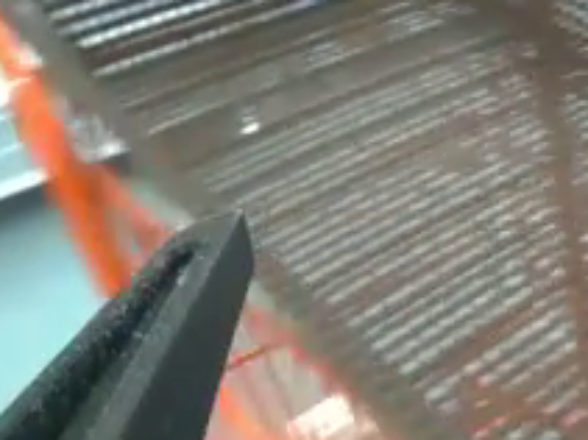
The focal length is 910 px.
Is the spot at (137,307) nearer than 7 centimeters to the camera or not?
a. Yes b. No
b
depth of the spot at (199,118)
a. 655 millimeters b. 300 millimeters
a
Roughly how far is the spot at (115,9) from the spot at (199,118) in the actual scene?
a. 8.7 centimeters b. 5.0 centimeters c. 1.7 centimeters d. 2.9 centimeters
a
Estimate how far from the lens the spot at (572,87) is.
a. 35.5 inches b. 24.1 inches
b
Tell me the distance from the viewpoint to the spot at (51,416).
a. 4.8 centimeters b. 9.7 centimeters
b
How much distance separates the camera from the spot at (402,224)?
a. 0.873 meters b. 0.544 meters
b
